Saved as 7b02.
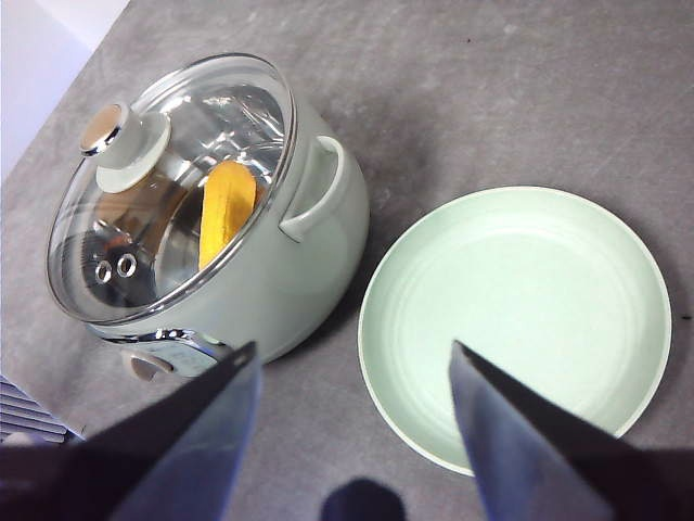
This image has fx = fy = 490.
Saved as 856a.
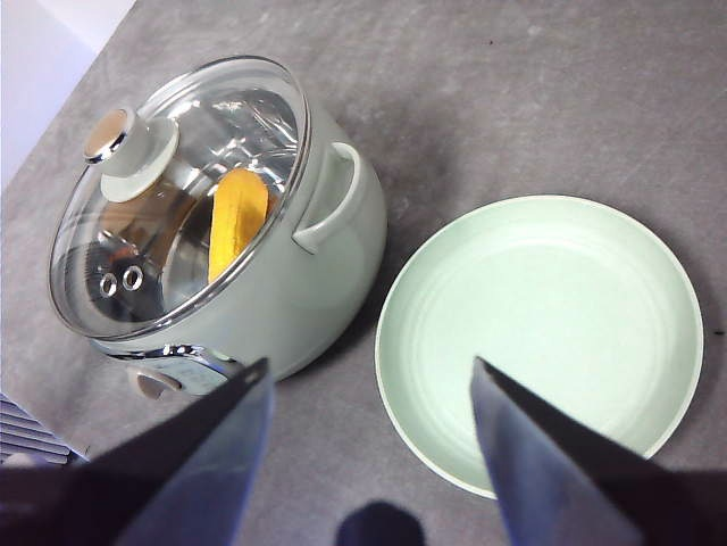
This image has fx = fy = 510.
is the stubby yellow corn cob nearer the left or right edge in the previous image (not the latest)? Left.
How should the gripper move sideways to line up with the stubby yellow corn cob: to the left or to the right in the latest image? Left.
